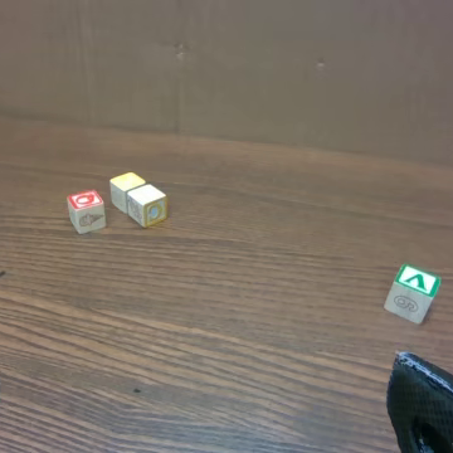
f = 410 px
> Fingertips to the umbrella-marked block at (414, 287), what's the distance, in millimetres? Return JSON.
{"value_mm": 273}
